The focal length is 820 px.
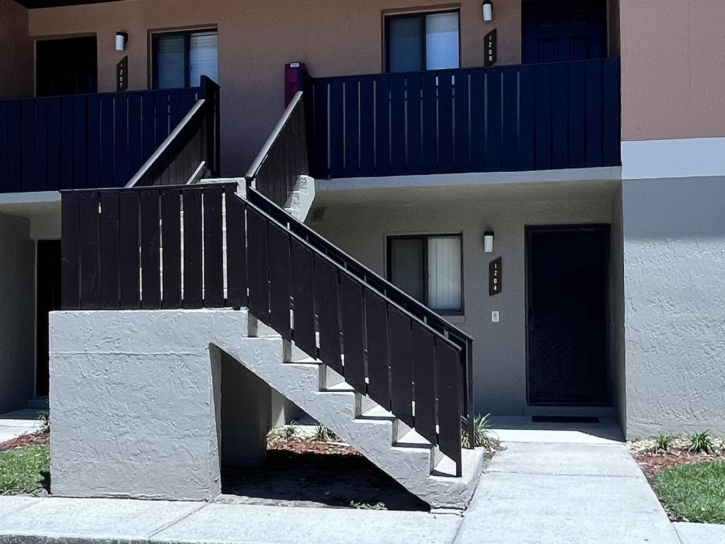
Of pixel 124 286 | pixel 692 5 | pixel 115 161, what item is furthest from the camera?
pixel 115 161

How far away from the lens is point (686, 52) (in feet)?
30.6

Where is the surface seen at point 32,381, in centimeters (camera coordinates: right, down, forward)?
(-525, 174, 1316)

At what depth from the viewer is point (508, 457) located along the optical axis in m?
8.66

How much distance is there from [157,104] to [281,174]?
2810 millimetres

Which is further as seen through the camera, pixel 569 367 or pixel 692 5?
pixel 569 367

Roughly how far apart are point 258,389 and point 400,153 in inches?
141

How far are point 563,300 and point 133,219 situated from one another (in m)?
6.54

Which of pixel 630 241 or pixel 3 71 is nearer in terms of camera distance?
pixel 630 241

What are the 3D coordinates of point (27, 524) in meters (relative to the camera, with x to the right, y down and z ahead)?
(-2.60, 1.96, 6.40)

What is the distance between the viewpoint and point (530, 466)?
8.18 m

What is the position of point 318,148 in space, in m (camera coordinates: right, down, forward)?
(-0.56, -1.60, 10.62)

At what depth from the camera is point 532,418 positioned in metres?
11.2

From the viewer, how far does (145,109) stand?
11171mm

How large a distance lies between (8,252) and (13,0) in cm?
392

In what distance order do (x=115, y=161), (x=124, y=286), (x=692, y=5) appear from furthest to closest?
(x=115, y=161) > (x=692, y=5) > (x=124, y=286)

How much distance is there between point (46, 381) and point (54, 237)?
244 cm

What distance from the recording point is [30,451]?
364 inches

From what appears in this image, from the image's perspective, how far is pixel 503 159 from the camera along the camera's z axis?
9961mm

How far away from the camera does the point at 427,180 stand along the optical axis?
10138 millimetres

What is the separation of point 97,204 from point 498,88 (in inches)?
200

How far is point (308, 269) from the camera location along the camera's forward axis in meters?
7.15
